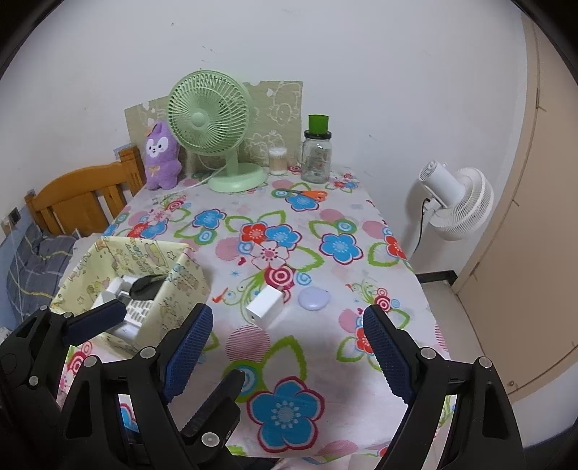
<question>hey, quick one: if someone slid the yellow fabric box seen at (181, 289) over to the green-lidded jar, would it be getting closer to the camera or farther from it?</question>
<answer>farther</answer>
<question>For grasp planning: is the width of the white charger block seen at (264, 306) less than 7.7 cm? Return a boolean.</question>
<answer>true</answer>
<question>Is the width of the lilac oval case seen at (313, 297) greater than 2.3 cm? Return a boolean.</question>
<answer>true</answer>
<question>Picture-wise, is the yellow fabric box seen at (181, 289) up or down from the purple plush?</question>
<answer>down</answer>
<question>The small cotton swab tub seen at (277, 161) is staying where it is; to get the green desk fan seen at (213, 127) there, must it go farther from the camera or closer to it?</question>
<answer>farther</answer>
